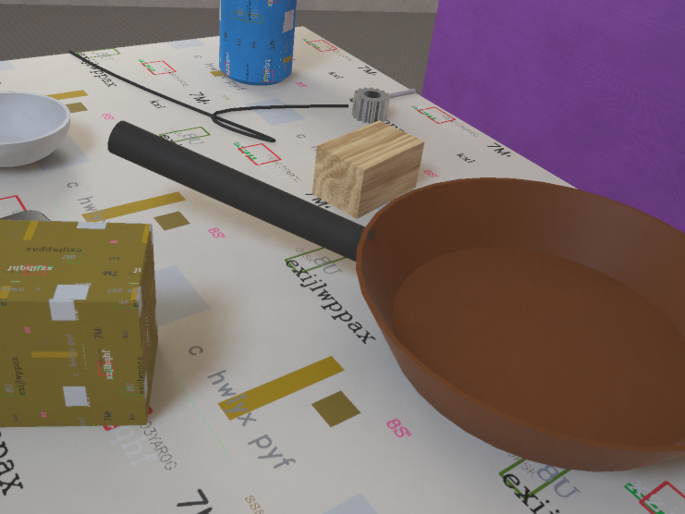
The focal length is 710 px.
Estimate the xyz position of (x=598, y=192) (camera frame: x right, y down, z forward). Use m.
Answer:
(0.309, -0.078, 0.860)

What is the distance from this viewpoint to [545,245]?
0.506 metres

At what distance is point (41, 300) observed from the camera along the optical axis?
11.72 inches

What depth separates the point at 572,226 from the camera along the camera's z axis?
0.502 meters

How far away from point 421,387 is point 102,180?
0.296m

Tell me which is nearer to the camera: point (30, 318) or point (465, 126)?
point (30, 318)

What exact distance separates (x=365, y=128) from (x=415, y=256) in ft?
0.435

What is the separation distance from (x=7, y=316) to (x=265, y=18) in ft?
1.442

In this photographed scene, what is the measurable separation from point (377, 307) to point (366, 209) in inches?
5.70

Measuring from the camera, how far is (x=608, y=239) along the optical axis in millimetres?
494

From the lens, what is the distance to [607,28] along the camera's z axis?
791mm

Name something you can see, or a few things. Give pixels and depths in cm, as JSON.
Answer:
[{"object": "block", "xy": [367, 168], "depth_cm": 50.2}, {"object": "bowl", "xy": [18, 125], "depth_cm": 56.3}, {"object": "pan", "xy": [515, 306], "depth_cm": 45.2}]

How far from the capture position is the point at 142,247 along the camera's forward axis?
335 millimetres

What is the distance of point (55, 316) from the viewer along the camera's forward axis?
0.303 m

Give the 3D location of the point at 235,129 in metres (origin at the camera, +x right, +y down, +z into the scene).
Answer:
(-0.092, -0.109, 0.612)

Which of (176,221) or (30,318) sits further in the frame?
(176,221)

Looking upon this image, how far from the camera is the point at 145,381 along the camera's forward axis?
340mm
